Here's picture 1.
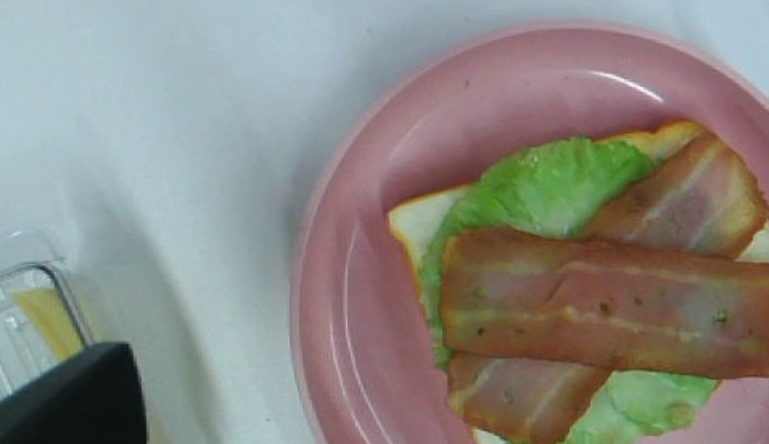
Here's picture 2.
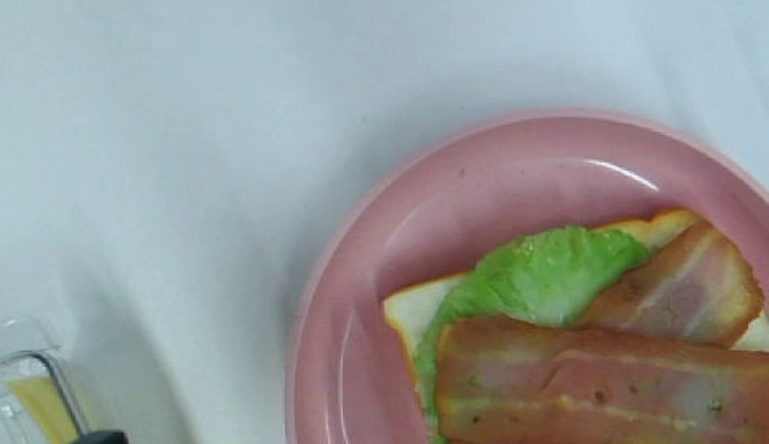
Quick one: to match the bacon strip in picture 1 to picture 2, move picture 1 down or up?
down
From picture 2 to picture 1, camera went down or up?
down
